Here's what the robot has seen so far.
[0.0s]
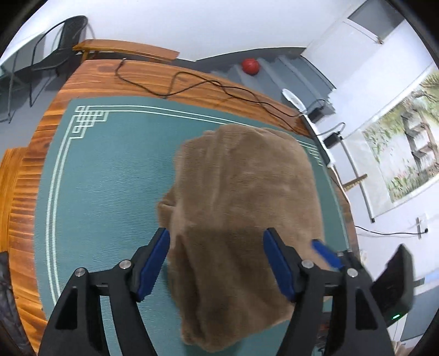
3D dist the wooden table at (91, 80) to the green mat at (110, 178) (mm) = 279
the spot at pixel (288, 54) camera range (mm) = 1466
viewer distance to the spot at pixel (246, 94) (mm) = 476
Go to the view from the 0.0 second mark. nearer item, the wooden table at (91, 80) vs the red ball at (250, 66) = wooden table
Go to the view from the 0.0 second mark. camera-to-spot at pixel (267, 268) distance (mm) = 135
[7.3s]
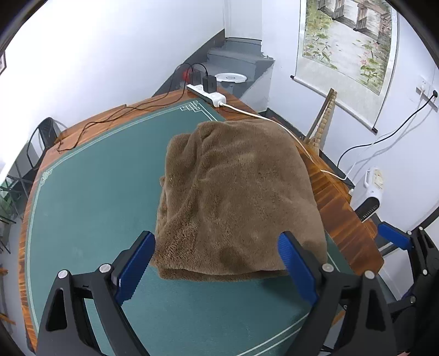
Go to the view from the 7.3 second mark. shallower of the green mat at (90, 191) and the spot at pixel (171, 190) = spot at pixel (171, 190)
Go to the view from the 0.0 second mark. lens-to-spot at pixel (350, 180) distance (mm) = 1128
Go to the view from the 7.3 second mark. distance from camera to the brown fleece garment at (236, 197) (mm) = 224
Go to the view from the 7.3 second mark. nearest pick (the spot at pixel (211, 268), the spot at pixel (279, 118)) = spot at pixel (211, 268)
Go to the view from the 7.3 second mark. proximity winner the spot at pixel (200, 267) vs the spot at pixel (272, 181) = spot at pixel (200, 267)
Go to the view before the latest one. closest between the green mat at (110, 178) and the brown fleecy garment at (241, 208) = brown fleecy garment
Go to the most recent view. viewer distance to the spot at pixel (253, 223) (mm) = 200
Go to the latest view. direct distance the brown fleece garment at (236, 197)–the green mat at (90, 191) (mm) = 393
